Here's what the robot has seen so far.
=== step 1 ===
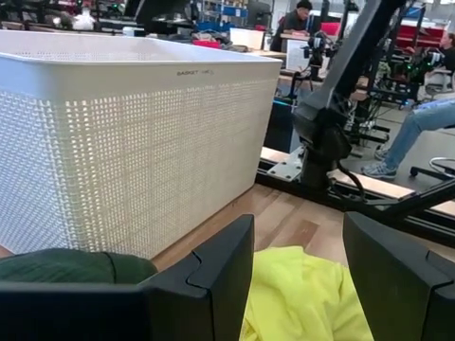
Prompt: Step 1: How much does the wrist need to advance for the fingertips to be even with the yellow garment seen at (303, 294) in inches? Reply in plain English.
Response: Roughly 5.2 inches.

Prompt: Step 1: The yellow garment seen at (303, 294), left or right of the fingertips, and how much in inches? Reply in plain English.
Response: 0.9 inches right or so.

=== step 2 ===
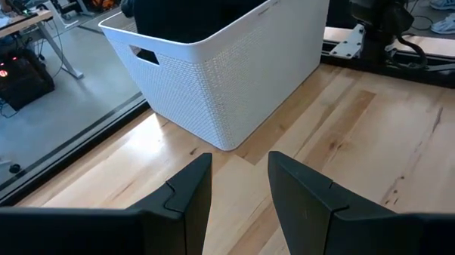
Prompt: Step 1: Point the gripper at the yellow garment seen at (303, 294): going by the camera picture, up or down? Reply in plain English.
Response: I'd say down.

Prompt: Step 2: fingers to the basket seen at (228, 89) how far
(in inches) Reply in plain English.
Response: 10.5 inches from the fingertips.

